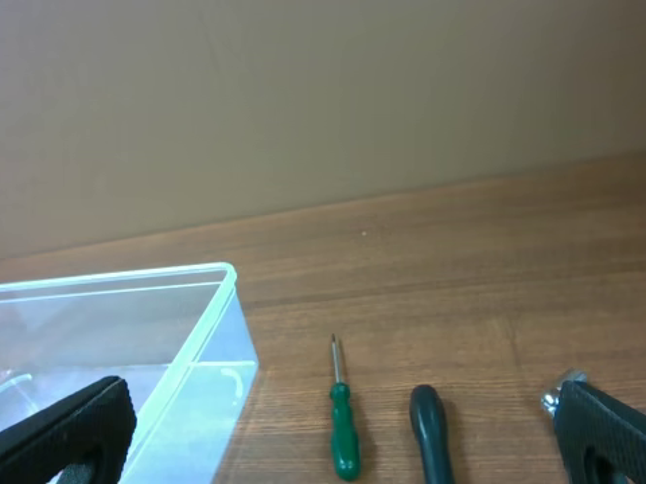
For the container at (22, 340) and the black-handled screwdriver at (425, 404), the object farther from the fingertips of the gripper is the container.
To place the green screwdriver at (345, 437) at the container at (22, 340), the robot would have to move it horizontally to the left in the image.
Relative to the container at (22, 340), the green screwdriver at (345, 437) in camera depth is closer.
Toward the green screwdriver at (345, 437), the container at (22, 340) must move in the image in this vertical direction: down.
